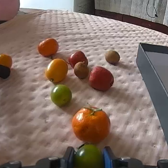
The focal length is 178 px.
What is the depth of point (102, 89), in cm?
24.9
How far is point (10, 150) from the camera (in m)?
0.17
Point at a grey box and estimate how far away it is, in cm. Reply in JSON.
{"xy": [155, 96], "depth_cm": 22.6}
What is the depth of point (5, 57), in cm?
26.9
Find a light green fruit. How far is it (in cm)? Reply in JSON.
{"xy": [61, 94], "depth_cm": 21.6}
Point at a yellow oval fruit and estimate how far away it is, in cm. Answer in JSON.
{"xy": [57, 70], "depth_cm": 25.0}
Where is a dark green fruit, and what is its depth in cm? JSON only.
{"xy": [89, 159], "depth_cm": 12.7}
